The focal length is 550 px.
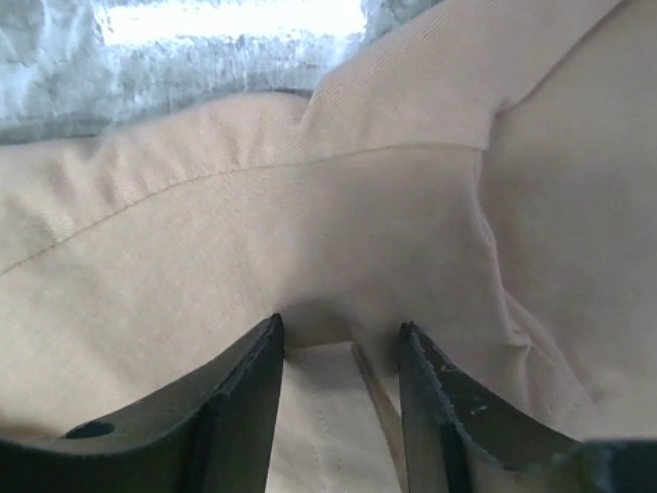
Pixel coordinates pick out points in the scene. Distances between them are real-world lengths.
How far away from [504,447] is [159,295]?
106mm

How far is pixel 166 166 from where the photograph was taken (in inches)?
5.49

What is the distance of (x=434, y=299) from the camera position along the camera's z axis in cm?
14.2

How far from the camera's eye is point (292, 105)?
0.13 metres

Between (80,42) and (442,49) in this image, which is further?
(80,42)

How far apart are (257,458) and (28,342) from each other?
0.08 m

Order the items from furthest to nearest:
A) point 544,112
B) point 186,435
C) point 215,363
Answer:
point 544,112 > point 215,363 > point 186,435

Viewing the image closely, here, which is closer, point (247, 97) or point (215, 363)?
point (215, 363)

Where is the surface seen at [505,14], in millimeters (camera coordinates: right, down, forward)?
(39, -51, 119)

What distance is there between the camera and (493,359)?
0.478 feet

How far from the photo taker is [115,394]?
158 millimetres

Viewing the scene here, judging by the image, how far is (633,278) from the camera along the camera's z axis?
0.14m

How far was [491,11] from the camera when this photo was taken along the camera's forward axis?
0.12 meters

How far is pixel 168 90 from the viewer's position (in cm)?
14.5

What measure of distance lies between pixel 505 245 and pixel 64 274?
0.385 feet

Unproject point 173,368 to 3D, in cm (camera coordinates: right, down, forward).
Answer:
(-4.4, 3.4, 15.6)

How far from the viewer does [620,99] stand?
0.13 m

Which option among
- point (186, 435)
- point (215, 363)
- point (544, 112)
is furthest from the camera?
point (544, 112)

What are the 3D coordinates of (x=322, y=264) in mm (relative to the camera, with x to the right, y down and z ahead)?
(-1, 5, 143)

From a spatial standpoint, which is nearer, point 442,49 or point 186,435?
point 186,435

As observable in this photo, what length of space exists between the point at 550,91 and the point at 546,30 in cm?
1.5

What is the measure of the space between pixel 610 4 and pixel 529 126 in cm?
3.1

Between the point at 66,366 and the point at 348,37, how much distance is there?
116 mm
